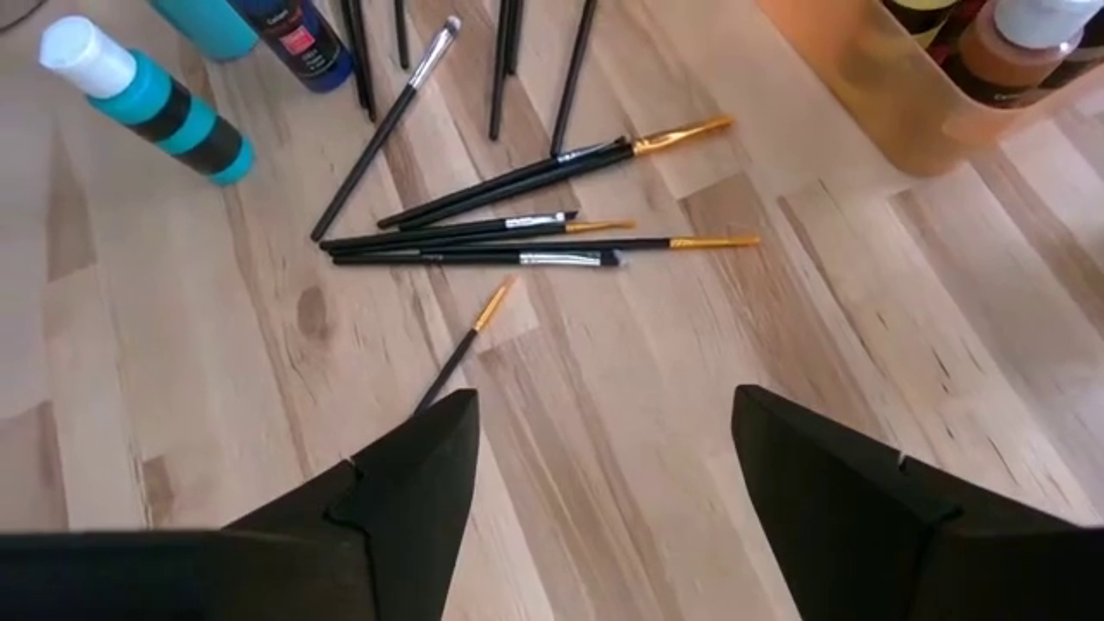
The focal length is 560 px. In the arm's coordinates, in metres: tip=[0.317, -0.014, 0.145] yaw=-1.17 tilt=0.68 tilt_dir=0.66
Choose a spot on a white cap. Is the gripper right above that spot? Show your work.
White cap: pixel (81, 54)
Going straight down, the gripper lands at: (655, 450)
Offset right in the picture ≈ -0.228 m
Offset up in the picture ≈ 0.157 m
Picture right, in the arm's axes = (cos(yaw), sin(yaw)) = (cos(-1.17), sin(-1.17)) = (0.390, -0.921)
Picture up, in the arm's axes = (-sin(yaw), cos(yaw)) = (0.921, 0.390)
Move = offset right · picture right + offset up · picture up = -0.228 · (0.390, -0.921) + 0.157 · (0.921, 0.390) = (0.056, 0.271) m
Goal = tip + move = (0.317, -0.014) + (0.056, 0.271) = (0.373, 0.257) m
Length of the move = √(0.056² + 0.271²) = 0.277 m
Lined up (within 0.02 m)? 0.277 ≥ 0.02, so no
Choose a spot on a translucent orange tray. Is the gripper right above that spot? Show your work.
Translucent orange tray: pixel (928, 126)
Going straight down, the gripper lands at: (655, 450)
Offset right in the picture ≈ 0.121 m
Offset up in the picture ≈ 0.130 m
Picture right, in the arm's axes = (cos(yaw), sin(yaw)) = (cos(-1.17), sin(-1.17)) = (0.390, -0.921)
Picture up, in the arm's axes = (-sin(yaw), cos(yaw)) = (0.921, 0.390)
Move = offset right · picture right + offset up · picture up = 0.121 · (0.390, -0.921) + 0.130 · (0.921, 0.390) = (0.167, -0.061) m
Goal = tip + move = (0.317, -0.014) + (0.167, -0.061) = (0.484, -0.075) m
Length of the move = √(0.167² + (-0.061)²) = 0.178 m
Lined up (within 0.02 m)? 0.178 ≥ 0.02, so no
